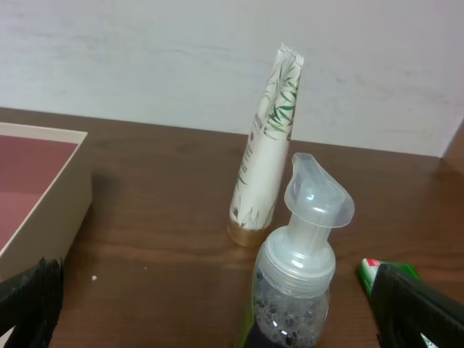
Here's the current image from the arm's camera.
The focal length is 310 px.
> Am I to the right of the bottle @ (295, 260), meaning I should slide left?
No
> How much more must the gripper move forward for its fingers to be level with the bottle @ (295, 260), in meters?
0.061 m
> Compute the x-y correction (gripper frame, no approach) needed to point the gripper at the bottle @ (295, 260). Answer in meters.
0.042 m to the right; 0.041 m down
